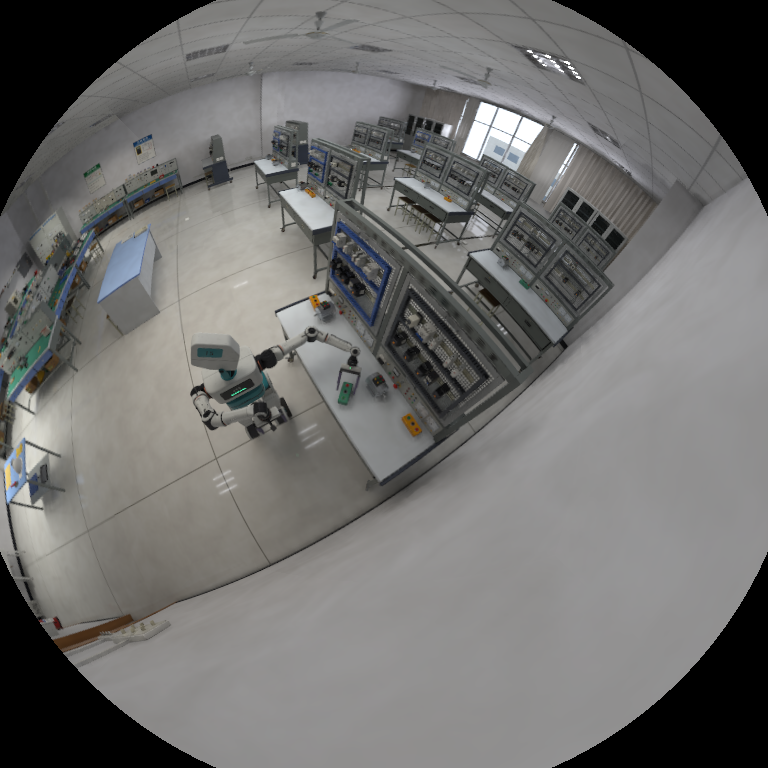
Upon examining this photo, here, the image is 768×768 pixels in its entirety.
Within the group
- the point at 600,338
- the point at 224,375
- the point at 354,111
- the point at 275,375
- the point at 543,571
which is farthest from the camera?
the point at 354,111

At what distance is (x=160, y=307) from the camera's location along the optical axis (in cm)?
257.8

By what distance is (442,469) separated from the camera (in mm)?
1808

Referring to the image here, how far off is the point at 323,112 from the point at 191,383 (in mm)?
9475

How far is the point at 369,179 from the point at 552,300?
5797mm

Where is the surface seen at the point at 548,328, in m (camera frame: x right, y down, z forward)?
(1.901, -0.641, 2.444)

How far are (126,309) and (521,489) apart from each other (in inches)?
170.92

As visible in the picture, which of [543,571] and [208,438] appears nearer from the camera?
[543,571]

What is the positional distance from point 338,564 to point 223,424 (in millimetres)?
800

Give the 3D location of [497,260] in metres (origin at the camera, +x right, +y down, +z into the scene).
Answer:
(1.510, -1.643, 2.851)

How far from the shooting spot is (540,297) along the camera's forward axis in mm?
2680

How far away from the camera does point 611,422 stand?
43.4 centimetres

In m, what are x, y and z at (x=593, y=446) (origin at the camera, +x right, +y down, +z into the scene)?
(0.480, 0.143, 0.426)

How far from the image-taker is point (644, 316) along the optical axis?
2.615 ft

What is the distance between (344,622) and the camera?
36.7 cm

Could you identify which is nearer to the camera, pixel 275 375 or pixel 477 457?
pixel 477 457

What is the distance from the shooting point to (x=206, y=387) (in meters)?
1.136

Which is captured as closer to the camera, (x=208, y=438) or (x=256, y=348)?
(x=208, y=438)

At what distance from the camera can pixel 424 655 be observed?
0.621ft

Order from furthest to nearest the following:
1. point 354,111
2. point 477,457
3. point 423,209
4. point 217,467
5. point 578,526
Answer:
point 354,111 > point 423,209 > point 217,467 > point 477,457 > point 578,526

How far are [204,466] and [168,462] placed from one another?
1.580 ft

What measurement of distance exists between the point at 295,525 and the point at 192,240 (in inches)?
201.06

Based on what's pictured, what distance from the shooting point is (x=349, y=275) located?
4.934 feet
